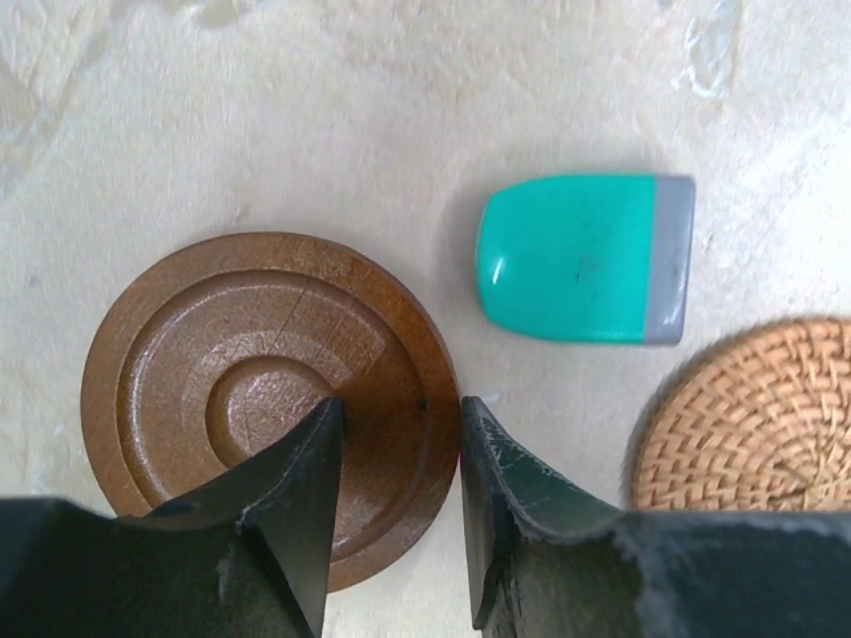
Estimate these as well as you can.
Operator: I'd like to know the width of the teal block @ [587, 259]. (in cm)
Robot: roughly 5.3 centimetres
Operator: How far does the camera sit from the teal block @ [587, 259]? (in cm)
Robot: 12.9 centimetres or so.
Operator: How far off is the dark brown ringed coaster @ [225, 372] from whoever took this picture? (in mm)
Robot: Somewhere near 144 millimetres.
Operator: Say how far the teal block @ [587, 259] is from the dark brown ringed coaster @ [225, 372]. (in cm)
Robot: Approximately 10.2 centimetres.
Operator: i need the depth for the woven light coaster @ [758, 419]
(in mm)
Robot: I'd say 152 millimetres.
